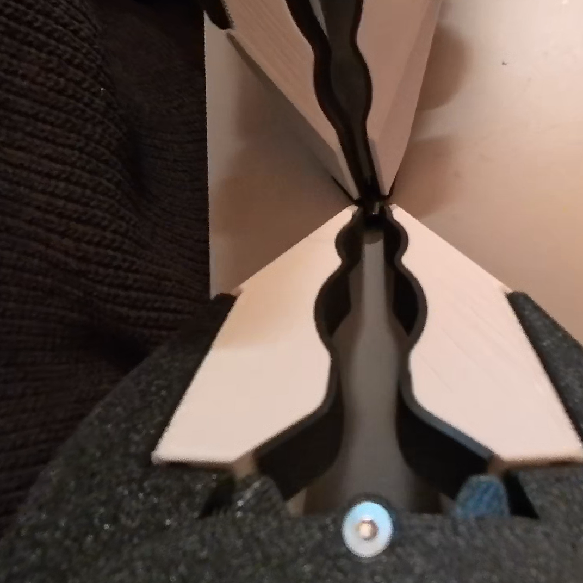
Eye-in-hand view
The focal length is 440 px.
Depth reading at point (572, 13)? Roughly is fine. Answer: 13 cm.
From the camera, how far is point (526, 130)? Roughly is fine. Answer: 13 cm.
When you look at this picture and think about how far things are from the camera, which would you say is nearer, point (334, 396) or point (454, 136)? Answer: Point (334, 396).
Of the two, point (314, 88) and point (278, 434), which one is farther back? Answer: Point (314, 88).
Give me the range from the camera to point (314, 576). Roughly is fine. Answer: 5 cm.
